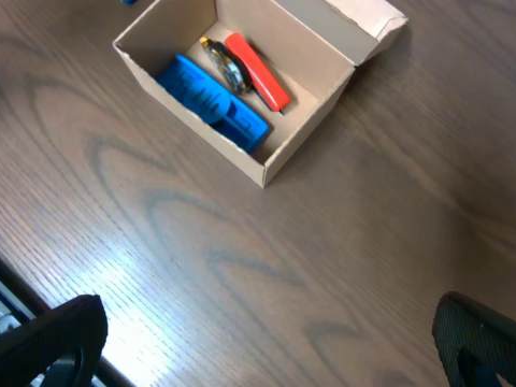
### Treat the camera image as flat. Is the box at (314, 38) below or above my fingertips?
Above

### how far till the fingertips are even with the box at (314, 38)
29.9 centimetres

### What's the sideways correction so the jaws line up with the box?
Right by 4.4 centimetres

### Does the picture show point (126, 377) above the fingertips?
No

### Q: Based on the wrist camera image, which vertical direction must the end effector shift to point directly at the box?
Up

